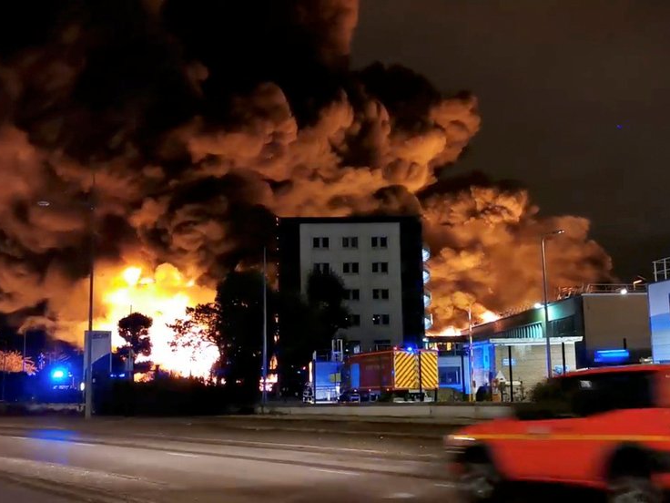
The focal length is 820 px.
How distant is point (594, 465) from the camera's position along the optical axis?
29.2 feet

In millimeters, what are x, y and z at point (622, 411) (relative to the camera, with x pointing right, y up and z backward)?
(3119, -1735, -8813)

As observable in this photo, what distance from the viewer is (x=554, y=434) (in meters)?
9.47

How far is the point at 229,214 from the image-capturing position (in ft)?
238

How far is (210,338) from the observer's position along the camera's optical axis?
59024 millimetres

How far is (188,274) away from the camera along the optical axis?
2782 inches

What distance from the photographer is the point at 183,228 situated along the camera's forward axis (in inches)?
2736

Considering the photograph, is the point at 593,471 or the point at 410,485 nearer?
the point at 593,471

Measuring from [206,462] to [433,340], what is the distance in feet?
200

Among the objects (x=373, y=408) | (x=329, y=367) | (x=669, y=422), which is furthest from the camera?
(x=329, y=367)

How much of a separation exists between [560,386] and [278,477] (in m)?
5.87

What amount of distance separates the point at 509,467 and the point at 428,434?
41.3 feet

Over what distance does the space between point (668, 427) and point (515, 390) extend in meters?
35.1

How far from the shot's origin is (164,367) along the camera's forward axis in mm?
63596

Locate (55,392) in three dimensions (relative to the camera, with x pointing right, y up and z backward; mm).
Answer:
(-17398, -8776, -51723)

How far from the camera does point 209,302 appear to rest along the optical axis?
212 ft

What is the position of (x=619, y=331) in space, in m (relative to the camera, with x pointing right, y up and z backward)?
(21.66, -6.07, -61.79)

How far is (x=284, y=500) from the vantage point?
1110cm

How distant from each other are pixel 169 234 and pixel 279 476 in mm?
58261

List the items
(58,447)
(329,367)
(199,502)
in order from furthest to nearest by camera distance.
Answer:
(329,367), (58,447), (199,502)

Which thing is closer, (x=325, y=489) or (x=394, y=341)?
(x=325, y=489)

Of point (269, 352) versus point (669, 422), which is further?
point (269, 352)

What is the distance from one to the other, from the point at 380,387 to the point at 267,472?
2596 centimetres
